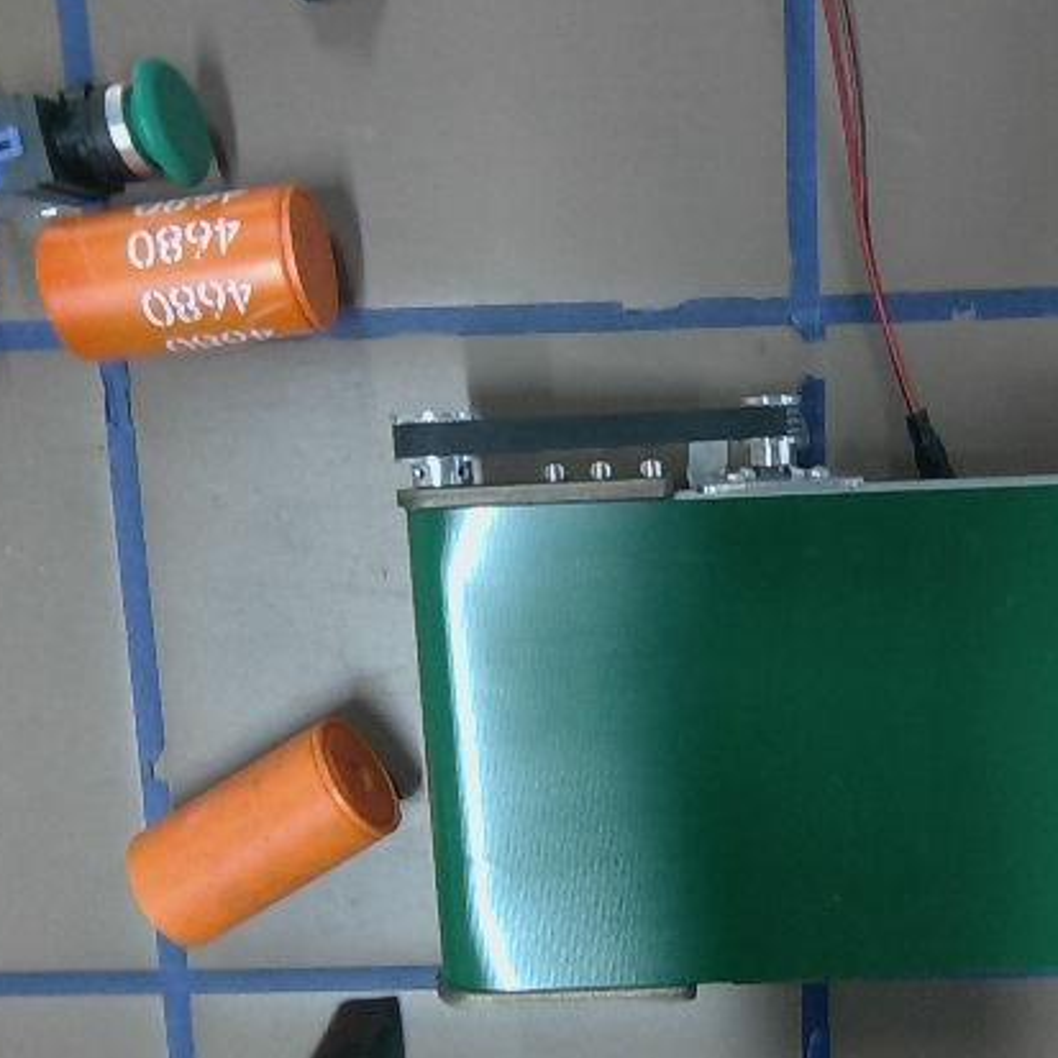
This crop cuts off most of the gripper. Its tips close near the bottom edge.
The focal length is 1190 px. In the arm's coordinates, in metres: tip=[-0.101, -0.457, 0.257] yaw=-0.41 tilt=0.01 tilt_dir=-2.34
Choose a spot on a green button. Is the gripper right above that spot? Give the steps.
Green button: at (165, 111)
Where the gripper would land: (714, 703)
Offset right in the image ≈ -0.164 m
Offset up in the image ≈ 0.183 m
Image right, in the arm's axes = (cos(yaw), sin(yaw)) = (cos(-0.41), sin(-0.41)) = (0.917, -0.399)
Image up, in the arm's axes = (-sin(yaw), cos(yaw)) = (0.399, 0.917)
Move = offset right × image right + offset up × image up = -0.164 × (0.917, -0.399) + 0.183 × (0.399, 0.917) = (-0.077, 0.233) m
New position = tip + move = (-0.101, -0.457) + (-0.077, 0.233) = (-0.178, -0.224) m
Length of the move = √((-0.077)² + 0.233²) = 0.245 m
Lined up (within 0.02 m)? 0.245 ≥ 0.02, so no
